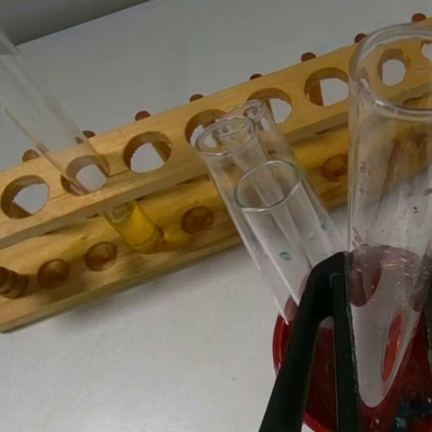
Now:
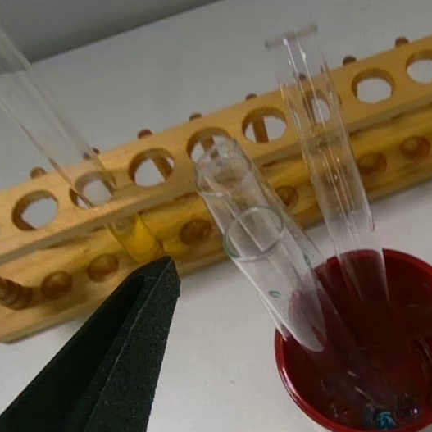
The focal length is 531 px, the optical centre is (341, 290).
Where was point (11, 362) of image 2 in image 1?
[8, 352]
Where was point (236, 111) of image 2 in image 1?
[239, 92]
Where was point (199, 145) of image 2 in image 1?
[200, 127]
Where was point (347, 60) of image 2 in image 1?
[358, 37]
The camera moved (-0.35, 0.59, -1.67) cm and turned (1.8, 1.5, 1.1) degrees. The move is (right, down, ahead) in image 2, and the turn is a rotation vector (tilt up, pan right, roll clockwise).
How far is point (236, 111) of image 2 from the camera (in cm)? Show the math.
In image 1: (239, 92)
Lens distortion: small
With the camera's turn undone = (239, 92) rotated by (-1.8, -1.5, -1.1) degrees = (222, 112)
Disparity in x = 222 − 236 = -14 px
Pixels from centre = 222 − 341 = -119 px
Depth = (focal length × move right − pixels from centre × move ahead) / disparity = (531 × (-0.35) − (-119) × (-1.67)) / (-14) = (-185.85 − 198.73) / (-14) = -384.58 / (-14) = 27.5 cm
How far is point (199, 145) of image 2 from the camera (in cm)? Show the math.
In image 1: (200, 127)
Lens distortion: small
With the camera's turn undone = (200, 127) rotated by (-1.8, -1.5, -1.1) degrees = (183, 147)
Disparity in x = 183 − 199 = -16 px
Pixels from centre = 183 − 341 = -158 px
Depth = (focal length × move right − pixels from centre × move ahead) / disparity = (531 × (-0.35) − (-158) × (-1.67)) / (-16) = (-185.85 − 263.86) / (-16) = -449.71 / (-16) = 28.1 cm
